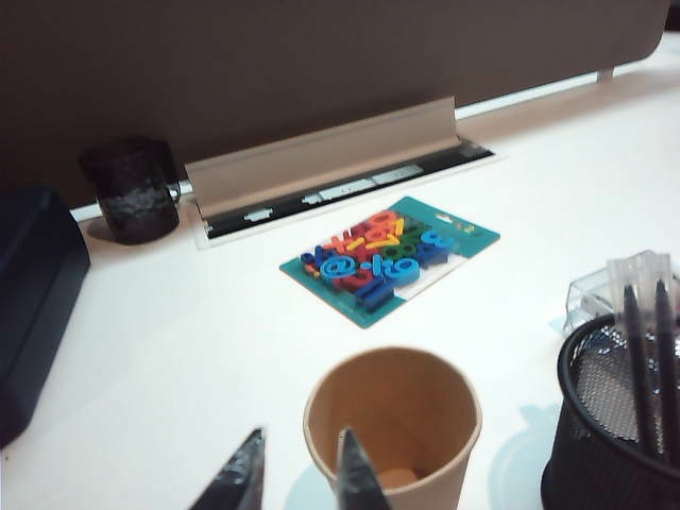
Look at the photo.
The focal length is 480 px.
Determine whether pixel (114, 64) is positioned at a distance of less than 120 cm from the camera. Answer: yes
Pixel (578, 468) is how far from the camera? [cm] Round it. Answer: 21 cm
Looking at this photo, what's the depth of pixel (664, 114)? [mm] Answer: 660 mm
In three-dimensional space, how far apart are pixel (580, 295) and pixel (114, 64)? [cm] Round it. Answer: 50 cm
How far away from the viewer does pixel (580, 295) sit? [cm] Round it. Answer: 33 cm
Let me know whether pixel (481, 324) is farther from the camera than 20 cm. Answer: yes
